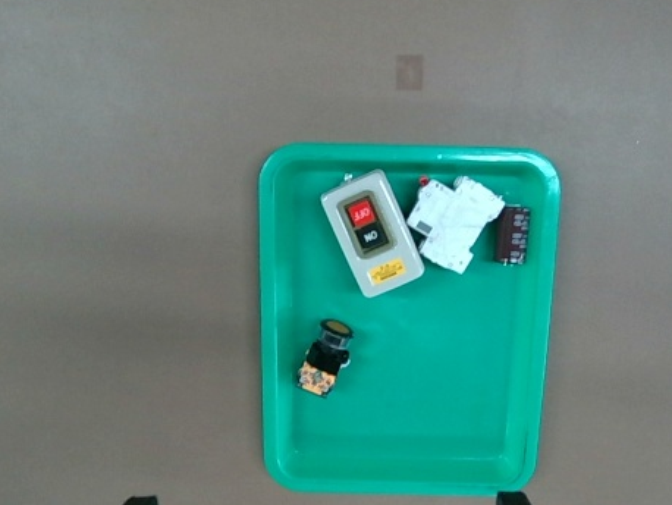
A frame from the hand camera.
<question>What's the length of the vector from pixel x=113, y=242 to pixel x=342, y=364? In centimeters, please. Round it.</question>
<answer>Approx. 24 cm</answer>
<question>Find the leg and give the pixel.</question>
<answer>Not in frame</answer>
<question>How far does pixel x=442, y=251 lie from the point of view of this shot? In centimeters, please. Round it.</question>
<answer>Approx. 49 cm</answer>
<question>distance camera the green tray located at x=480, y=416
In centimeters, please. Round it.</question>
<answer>Approx. 55 cm</answer>
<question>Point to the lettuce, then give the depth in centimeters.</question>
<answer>No lettuce visible</answer>
